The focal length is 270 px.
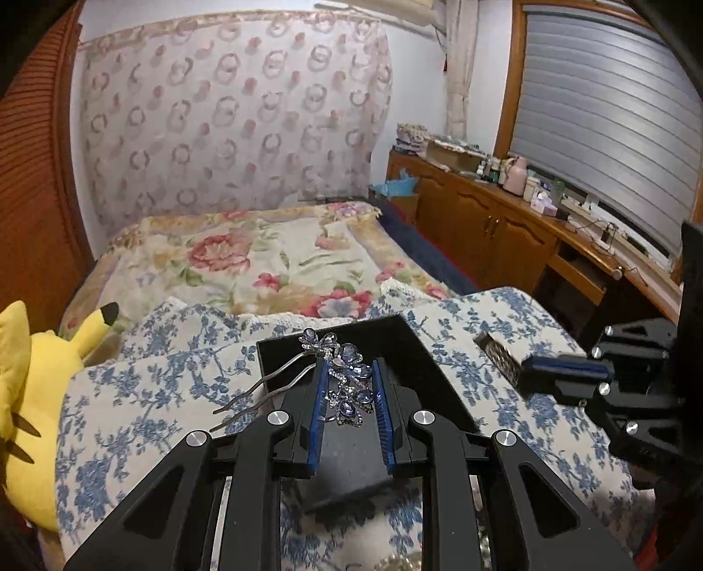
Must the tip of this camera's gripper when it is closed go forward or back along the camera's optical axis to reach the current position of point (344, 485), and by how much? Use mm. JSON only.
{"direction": "forward", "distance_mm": 35}

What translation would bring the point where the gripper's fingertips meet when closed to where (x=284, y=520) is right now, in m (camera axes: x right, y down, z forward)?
(-0.047, 0.123, 0.010)

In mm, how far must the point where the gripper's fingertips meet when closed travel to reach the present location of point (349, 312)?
570

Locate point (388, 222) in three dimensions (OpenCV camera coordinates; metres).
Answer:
(0.176, -0.363, 1.252)

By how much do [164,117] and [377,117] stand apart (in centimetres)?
154.8

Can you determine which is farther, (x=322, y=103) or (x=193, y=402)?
(x=322, y=103)

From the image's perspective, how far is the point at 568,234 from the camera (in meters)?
0.963

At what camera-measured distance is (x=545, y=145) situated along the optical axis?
1.213 m

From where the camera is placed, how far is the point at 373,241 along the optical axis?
1.093m

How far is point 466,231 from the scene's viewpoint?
4.906ft

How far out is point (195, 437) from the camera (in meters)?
0.064

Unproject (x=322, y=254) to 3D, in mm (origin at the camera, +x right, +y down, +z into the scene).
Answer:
(-106, -161, 973)

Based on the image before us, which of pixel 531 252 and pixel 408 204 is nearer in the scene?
pixel 531 252

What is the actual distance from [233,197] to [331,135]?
2.787ft

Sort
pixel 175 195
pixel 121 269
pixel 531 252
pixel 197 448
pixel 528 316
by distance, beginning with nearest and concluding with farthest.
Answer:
pixel 197 448
pixel 528 316
pixel 121 269
pixel 531 252
pixel 175 195

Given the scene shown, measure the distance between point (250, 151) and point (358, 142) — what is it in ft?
2.650

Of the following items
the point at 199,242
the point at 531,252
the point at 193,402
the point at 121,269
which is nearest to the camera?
the point at 193,402

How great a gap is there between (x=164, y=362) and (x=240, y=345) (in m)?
0.087

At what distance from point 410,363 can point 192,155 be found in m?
1.919

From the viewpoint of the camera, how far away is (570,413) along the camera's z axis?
0.724 feet

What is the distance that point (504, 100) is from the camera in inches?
50.51

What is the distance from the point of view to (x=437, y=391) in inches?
7.77

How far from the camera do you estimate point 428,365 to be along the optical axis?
8.20 inches

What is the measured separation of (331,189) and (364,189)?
0.915ft

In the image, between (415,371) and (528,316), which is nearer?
(415,371)

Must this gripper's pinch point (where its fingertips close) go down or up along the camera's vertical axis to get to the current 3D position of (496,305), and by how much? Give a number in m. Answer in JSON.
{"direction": "up", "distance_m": 0.025}

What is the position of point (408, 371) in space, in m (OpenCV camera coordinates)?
(0.051, 0.065, 0.232)
